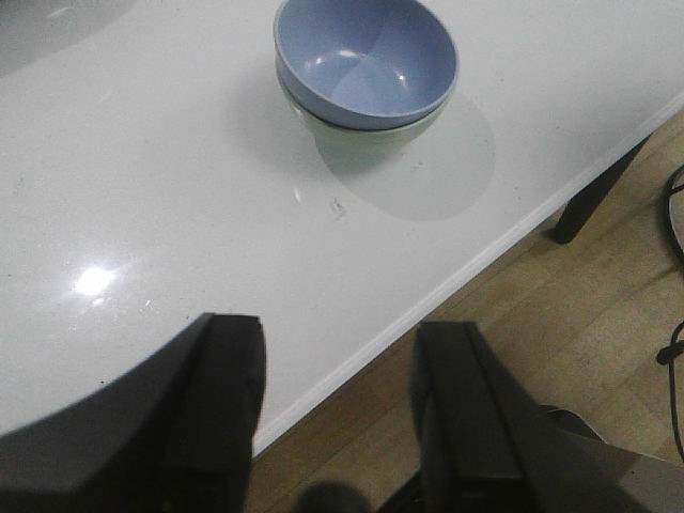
The camera sees the point at (601,108) at a depth of 44.2 cm.
Of the point at (129,475) and the point at (530,230), the more remote from the camera is the point at (530,230).
The additional distance from the camera to the point at (497,150), beyond the point at (245,429), is 33.1 cm.
The actual distance between the point at (470,305) and the point at (129,475) is close to 117.5 cm.
